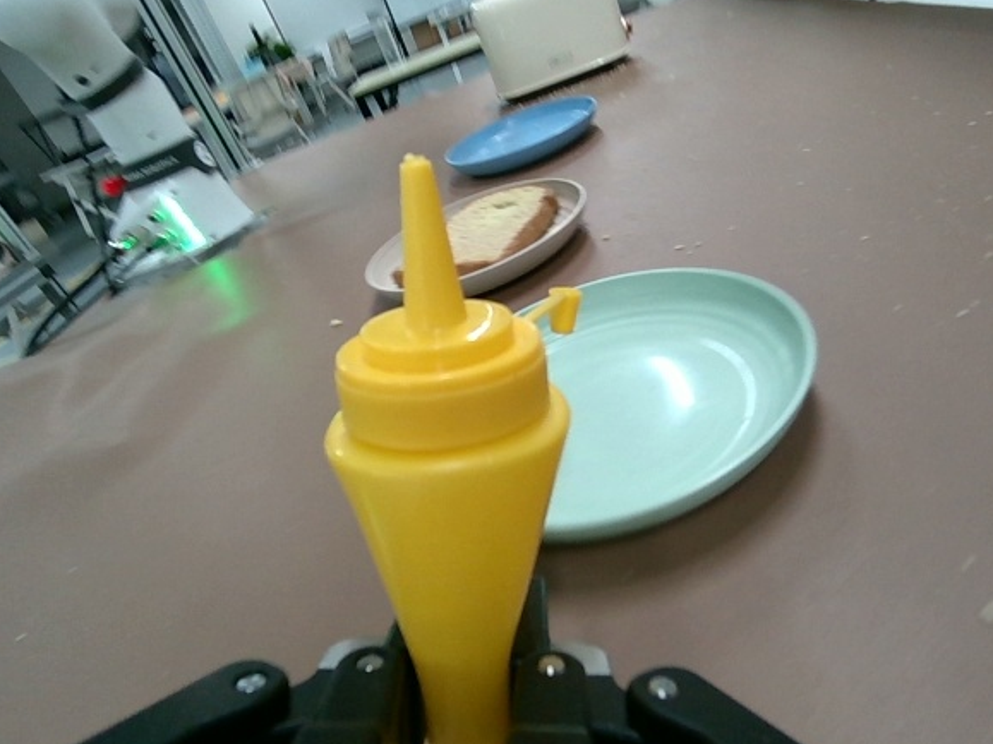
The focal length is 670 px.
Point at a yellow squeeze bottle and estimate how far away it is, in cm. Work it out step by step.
Location: (446, 432)
Endpoints: (328, 452), (549, 494)
Apparent span = sqrt((549 - 328)^2 + (494 - 452)^2) = 225 px
True span ≈ 3.6 cm
Distance from the camera = focal length * true span / apparent span = 670 * 3.6 / 225 = 10.7 cm
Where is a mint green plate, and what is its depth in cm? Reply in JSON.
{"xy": [683, 371], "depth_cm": 33.9}
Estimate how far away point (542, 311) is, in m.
0.156
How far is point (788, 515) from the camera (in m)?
0.252
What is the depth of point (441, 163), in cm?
94.7
